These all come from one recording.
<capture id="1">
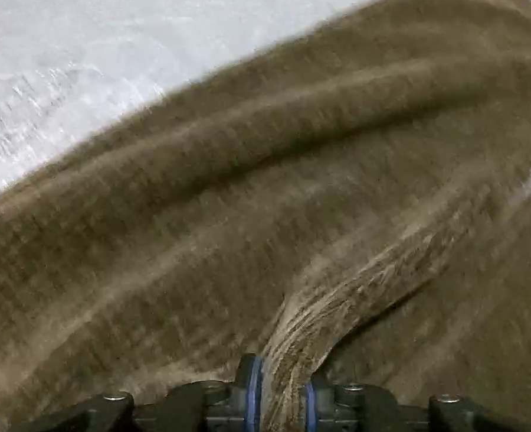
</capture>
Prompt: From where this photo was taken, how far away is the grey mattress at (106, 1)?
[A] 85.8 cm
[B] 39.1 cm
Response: [B] 39.1 cm

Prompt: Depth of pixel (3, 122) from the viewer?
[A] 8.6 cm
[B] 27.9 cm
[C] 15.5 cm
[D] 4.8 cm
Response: [B] 27.9 cm

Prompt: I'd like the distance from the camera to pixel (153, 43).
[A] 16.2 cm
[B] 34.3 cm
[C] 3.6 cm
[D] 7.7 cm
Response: [B] 34.3 cm

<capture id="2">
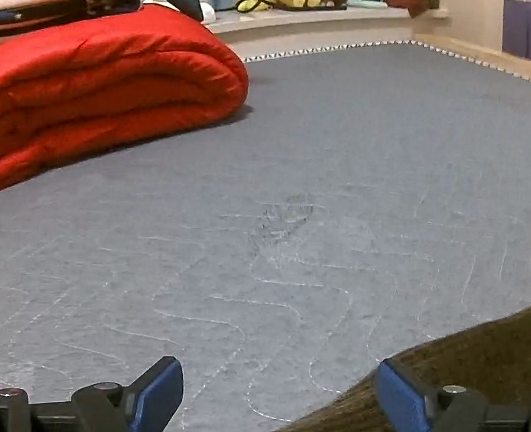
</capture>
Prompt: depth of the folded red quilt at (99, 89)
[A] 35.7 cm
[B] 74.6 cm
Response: [B] 74.6 cm

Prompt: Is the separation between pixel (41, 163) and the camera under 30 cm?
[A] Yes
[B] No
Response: [B] No

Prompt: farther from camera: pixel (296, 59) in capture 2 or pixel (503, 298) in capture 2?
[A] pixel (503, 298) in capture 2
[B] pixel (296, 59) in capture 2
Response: [B] pixel (296, 59) in capture 2

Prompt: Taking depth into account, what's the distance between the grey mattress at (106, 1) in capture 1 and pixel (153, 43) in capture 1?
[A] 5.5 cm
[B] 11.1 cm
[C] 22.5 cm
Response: [B] 11.1 cm

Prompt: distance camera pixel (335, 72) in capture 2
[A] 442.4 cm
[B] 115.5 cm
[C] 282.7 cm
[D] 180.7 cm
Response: [B] 115.5 cm

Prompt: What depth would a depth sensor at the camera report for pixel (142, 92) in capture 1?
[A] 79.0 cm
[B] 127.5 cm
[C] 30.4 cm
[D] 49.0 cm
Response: [C] 30.4 cm

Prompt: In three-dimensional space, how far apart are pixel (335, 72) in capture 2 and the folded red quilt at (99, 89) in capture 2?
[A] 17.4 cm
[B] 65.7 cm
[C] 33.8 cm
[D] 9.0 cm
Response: [B] 65.7 cm

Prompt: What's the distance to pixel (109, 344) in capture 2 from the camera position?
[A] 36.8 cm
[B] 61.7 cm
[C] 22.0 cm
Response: [A] 36.8 cm

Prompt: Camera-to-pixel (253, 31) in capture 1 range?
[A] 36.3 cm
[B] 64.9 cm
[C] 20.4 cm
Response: [A] 36.3 cm

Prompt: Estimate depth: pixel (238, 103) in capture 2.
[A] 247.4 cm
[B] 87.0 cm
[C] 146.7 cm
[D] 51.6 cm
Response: [B] 87.0 cm

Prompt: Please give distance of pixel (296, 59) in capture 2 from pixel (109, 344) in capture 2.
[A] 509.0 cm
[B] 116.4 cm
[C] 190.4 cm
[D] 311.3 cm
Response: [B] 116.4 cm

